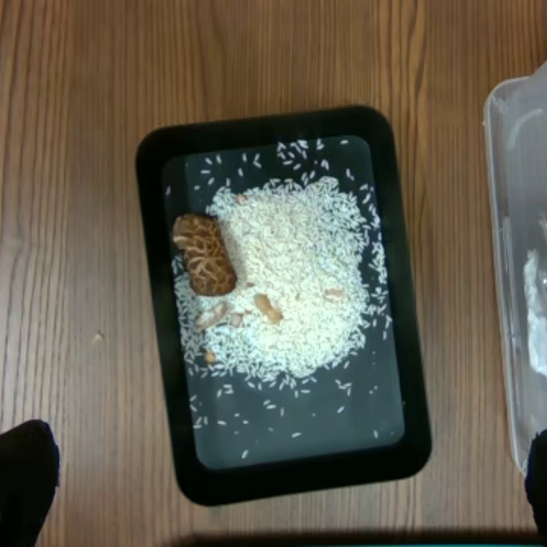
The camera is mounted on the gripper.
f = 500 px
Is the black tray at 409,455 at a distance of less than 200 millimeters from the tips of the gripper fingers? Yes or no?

no

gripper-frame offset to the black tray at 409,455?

right 91 millimeters, then down 229 millimeters, then forward 218 millimeters

